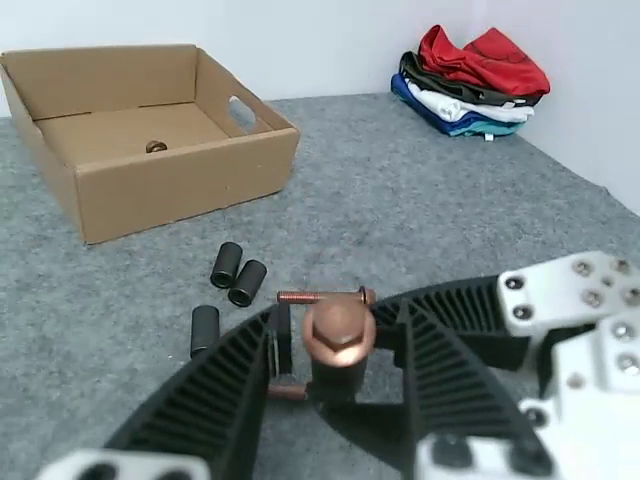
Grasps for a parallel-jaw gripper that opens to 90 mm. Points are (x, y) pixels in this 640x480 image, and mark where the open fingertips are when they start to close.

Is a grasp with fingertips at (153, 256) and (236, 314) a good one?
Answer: No

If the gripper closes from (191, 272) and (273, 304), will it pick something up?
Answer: Yes

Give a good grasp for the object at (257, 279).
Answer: [[198, 270], [278, 284]]

